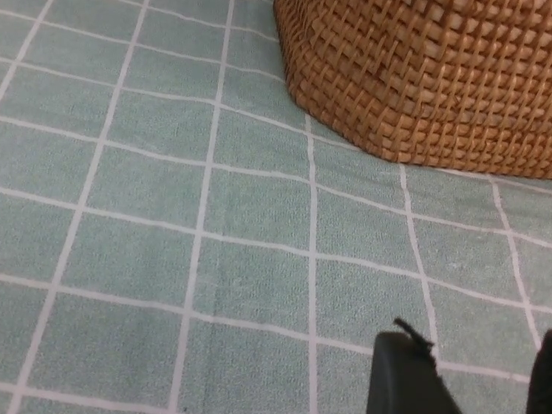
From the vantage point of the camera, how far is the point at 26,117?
0.286m

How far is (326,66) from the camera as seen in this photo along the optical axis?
32.9 cm

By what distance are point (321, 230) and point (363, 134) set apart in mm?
67

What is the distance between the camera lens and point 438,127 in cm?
32.7

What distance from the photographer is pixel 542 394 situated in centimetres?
11.8

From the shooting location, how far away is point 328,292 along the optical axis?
0.878 feet

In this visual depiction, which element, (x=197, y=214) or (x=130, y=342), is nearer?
(x=130, y=342)

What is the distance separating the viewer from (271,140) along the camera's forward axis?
0.325 metres

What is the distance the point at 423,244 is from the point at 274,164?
0.076 m

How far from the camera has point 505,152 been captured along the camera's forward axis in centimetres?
34.6

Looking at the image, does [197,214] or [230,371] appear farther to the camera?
[197,214]

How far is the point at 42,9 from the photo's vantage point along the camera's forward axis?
346mm

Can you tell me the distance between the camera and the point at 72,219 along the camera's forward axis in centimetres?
25.4

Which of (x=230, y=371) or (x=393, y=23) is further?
(x=393, y=23)

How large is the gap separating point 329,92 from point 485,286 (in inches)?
4.59

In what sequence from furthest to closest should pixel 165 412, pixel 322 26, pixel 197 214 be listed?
pixel 322 26, pixel 197 214, pixel 165 412

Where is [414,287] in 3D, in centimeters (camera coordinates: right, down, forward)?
(5.7, 3.4, 28.4)

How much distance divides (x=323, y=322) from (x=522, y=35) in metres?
0.152

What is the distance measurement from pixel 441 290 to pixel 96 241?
0.144 metres

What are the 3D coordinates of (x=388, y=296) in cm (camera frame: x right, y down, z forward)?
(4.5, 3.7, 27.6)

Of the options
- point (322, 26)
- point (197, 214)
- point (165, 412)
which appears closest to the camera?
point (165, 412)

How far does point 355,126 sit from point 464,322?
0.110 metres

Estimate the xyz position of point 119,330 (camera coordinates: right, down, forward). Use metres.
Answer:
(-0.054, 0.042, 0.226)
